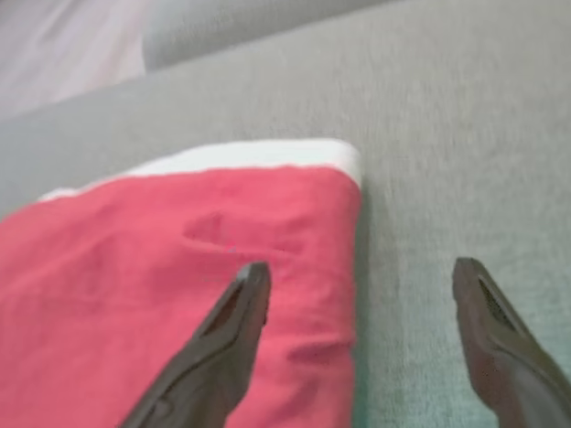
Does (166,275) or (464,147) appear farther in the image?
(464,147)

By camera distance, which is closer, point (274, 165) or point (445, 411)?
point (445, 411)

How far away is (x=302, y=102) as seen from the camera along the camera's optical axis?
24.5cm

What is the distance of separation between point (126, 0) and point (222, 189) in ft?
5.650

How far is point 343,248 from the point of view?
0.472ft

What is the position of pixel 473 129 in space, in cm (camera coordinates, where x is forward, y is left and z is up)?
(18.6, -8.1, 3.7)

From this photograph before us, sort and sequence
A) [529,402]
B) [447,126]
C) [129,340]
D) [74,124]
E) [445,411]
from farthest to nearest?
[74,124], [447,126], [129,340], [445,411], [529,402]

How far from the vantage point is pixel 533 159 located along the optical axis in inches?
6.48

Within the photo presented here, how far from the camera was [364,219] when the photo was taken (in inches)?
7.01

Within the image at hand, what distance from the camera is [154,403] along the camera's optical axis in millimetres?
72

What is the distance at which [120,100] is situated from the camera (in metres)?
0.341

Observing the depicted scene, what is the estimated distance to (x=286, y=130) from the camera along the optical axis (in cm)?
23.4

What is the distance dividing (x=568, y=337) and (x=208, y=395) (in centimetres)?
10.9

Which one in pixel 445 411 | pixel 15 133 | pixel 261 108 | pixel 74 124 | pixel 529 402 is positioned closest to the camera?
pixel 529 402

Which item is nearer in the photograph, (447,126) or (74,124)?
(447,126)

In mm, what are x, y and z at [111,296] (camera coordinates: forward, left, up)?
(159, 58, -28)

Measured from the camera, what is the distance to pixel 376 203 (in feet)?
0.593

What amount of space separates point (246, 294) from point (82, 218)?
0.112 m

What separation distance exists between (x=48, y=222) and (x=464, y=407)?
16.4 centimetres

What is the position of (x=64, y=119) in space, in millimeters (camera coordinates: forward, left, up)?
(355, 158, 68)

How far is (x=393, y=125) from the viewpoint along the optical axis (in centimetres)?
20.6

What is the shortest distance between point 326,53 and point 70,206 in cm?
16.5

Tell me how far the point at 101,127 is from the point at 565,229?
11.19 inches
